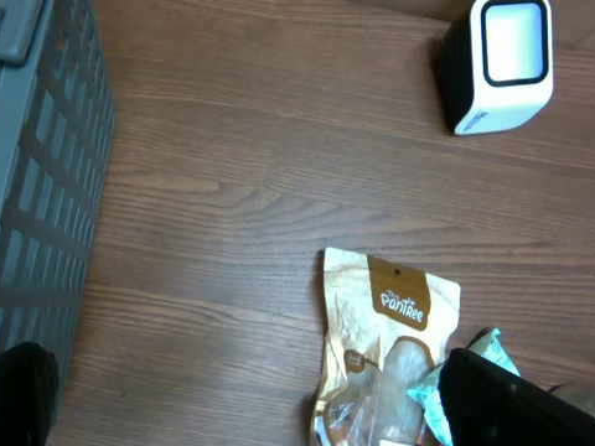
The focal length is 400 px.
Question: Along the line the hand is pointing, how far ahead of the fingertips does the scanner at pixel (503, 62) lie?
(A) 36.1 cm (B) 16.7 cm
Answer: A

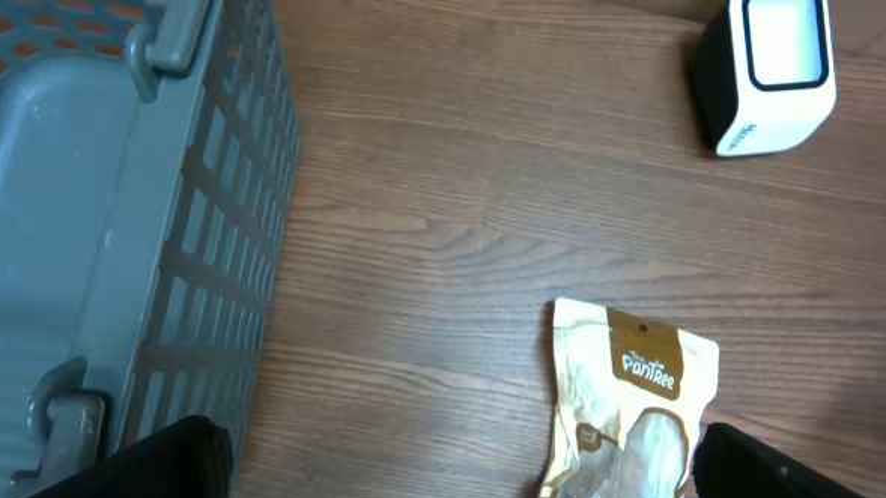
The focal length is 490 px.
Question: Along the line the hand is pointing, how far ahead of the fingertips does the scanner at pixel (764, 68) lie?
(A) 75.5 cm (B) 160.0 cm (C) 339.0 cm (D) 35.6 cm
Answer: D

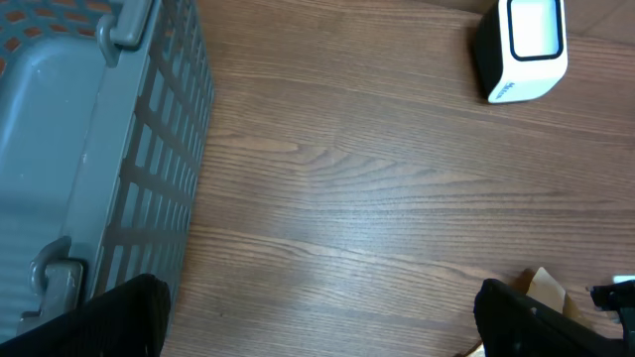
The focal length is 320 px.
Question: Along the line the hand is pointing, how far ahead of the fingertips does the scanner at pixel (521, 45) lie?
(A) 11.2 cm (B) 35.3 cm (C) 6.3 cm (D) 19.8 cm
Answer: B

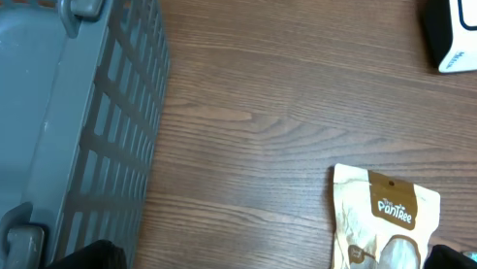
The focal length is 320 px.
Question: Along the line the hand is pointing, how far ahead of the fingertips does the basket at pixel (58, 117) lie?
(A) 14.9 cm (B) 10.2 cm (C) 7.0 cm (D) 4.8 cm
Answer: C

